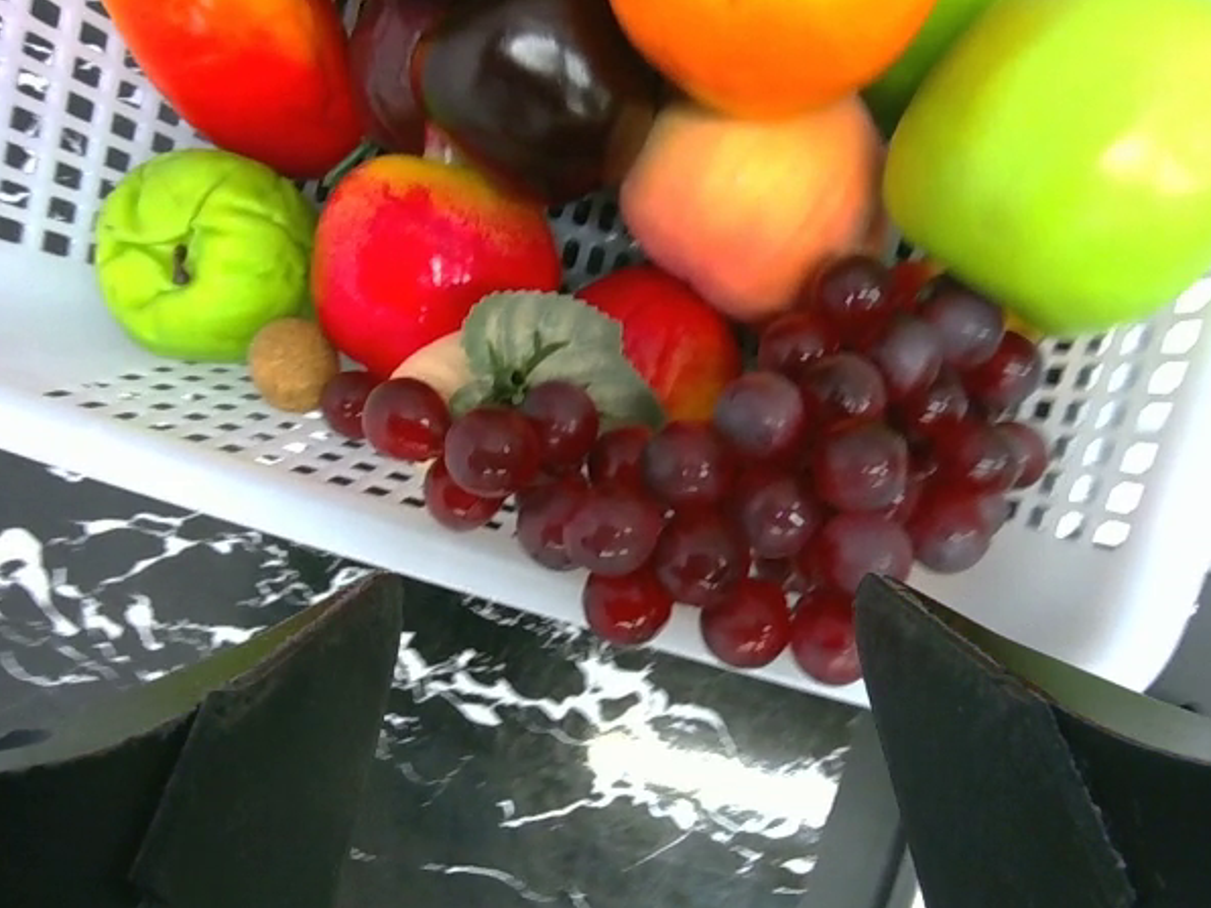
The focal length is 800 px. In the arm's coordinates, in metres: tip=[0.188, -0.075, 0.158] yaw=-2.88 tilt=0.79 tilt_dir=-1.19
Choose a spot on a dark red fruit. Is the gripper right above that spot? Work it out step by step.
Dark red fruit: at (742, 626)
Going straight down, the gripper lands at: (638, 577)
Gap right in the image ~ 0.022 m
Gap up in the image ~ -0.011 m
Image right, in the arm's axes = (cos(yaw), sin(yaw)) = (cos(-2.88), sin(-2.88)) = (-0.966, -0.259)
Image up, in the arm's axes = (-sin(yaw), cos(yaw)) = (0.259, -0.966)
Move = gap right * image right + gap up * image up = 0.022 * (-0.966, -0.259) + (-0.011) * (0.259, -0.966) = (-0.024, 0.005) m
New position = tip + move = (0.188, -0.075) + (-0.024, 0.005) = (0.164, -0.070) m
Length of the move = sqrt((-0.024)**2 + 0.005**2) = 0.025 m
Lined up (within 0.02 m)? 0.025 >= 0.02, so no
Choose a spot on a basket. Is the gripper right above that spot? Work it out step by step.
Basket: at (1153, 413)
Going straight down, the gripper lands at: (638, 577)
Gap right in the image ~ 0.123 m
Gap up in the image ~ 0.034 m
Image right, in the arm's axes = (cos(yaw), sin(yaw)) = (cos(-2.88), sin(-2.88)) = (-0.966, -0.259)
Image up, in the arm's axes = (-sin(yaw), cos(yaw)) = (0.259, -0.966)
Move = gap right * image right + gap up * image up = 0.123 * (-0.966, -0.259) + 0.034 * (0.259, -0.966) = (-0.110, -0.065) m
New position = tip + move = (0.188, -0.075) + (-0.110, -0.065) = (0.078, -0.140) m
Length of the move = sqrt((-0.110)**2 + (-0.065)**2) = 0.128 m
Lined up (within 0.02 m)? 0.128 >= 0.02, so no
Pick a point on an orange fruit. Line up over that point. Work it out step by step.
Orange fruit: at (752, 57)
Going straight down, the gripper lands at: (638, 577)
Gap right in the image ~ 0.024 m
Gap up in the image ~ 0.106 m
Image right, in the arm's axes = (cos(yaw), sin(yaw)) = (cos(-2.88), sin(-2.88)) = (-0.966, -0.259)
Image up, in the arm's axes = (-sin(yaw), cos(yaw)) = (0.259, -0.966)
Move = gap right * image right + gap up * image up = 0.024 * (-0.966, -0.259) + 0.106 * (0.259, -0.966) = (0.004, -0.109) m
New position = tip + move = (0.188, -0.075) + (0.004, -0.109) = (0.192, -0.184) m
Length of the move = sqrt(0.004**2 + (-0.109)**2) = 0.109 m
Lined up before moving (within 0.02 m)? 0.109 >= 0.02, so no
